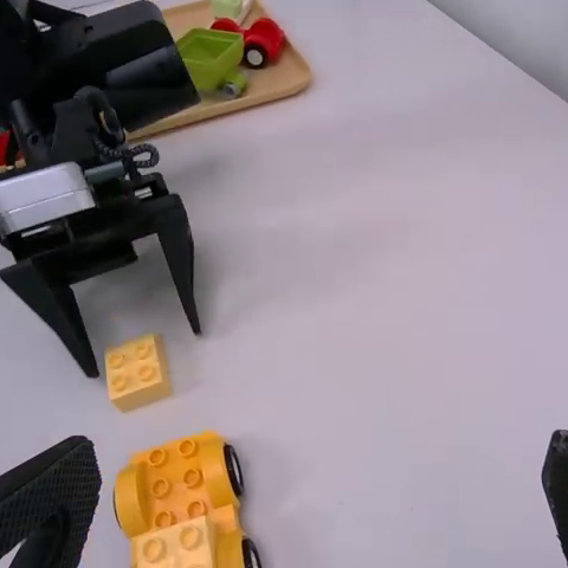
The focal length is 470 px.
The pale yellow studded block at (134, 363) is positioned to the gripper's left.
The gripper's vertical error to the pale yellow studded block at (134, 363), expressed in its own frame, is 9.0 centimetres down.
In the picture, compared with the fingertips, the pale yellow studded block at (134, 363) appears higher.
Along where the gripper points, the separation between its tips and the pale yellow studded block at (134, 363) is 16.1 centimetres.
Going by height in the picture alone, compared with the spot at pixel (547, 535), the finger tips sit higher.
